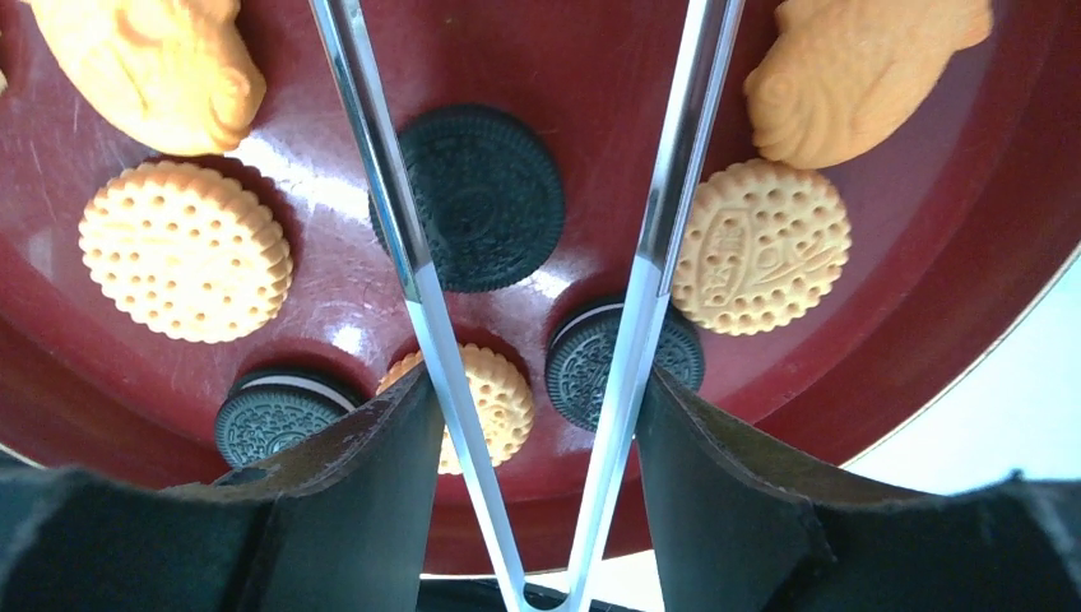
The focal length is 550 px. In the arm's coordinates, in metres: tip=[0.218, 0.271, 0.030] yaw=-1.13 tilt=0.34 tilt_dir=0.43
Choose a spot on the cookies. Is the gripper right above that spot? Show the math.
Cookies: at (184, 249)
Spot straight below the gripper: (539, 343)
Error right in the image ≈ -0.086 m
Error up in the image ≈ 0.035 m
Image right, in the arm's axes = (cos(yaw), sin(yaw)) = (cos(-1.13), sin(-1.13)) = (0.427, -0.904)
Image up, in the arm's axes = (-sin(yaw), cos(yaw)) = (0.904, 0.427)
Move = error right × image right + error up × image up = -0.086 × (0.427, -0.904) + 0.035 × (0.904, 0.427) = (-0.005, 0.093) m
New position = tip + move = (0.218, 0.271) + (-0.005, 0.093) = (0.213, 0.364) m
Length of the move = √((-0.005)² + 0.093²) = 0.093 m
Lined up (within 0.02 m)? 0.093 ≥ 0.02, so no
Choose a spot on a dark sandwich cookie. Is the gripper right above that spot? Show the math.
Dark sandwich cookie: at (477, 198)
Spot straight below the gripper: (539, 343)
Error right in the image ≈ -0.015 m
Error up in the image ≈ 0.048 m
Image right, in the arm's axes = (cos(yaw), sin(yaw)) = (cos(-1.13), sin(-1.13)) = (0.427, -0.904)
Image up, in the arm's axes = (-sin(yaw), cos(yaw)) = (0.904, 0.427)
Move = error right × image right + error up × image up = -0.015 × (0.427, -0.904) + 0.048 × (0.904, 0.427) = (0.037, 0.034) m
New position = tip + move = (0.218, 0.271) + (0.037, 0.034) = (0.255, 0.305) m
Length of the move = √(0.037² + 0.034²) = 0.050 m
Lined up (within 0.02 m)? 0.050 ≥ 0.02, so no
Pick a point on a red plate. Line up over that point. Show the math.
Red plate: at (969, 255)
Spot straight below the gripper: (539, 343)
Error right in the image ≈ 0.114 m
Error up in the image ≈ 0.029 m
Image right, in the arm's axes = (cos(yaw), sin(yaw)) = (cos(-1.13), sin(-1.13)) = (0.427, -0.904)
Image up, in the arm's axes = (-sin(yaw), cos(yaw)) = (0.904, 0.427)
Move = error right × image right + error up × image up = 0.114 × (0.427, -0.904) + 0.029 × (0.904, 0.427) = (0.075, -0.091) m
New position = tip + move = (0.218, 0.271) + (0.075, -0.091) = (0.293, 0.180) m
Length of the move = √(0.075² + (-0.091)²) = 0.118 m
Lined up to begin with (within 0.02 m)? 0.118 ≥ 0.02, so no
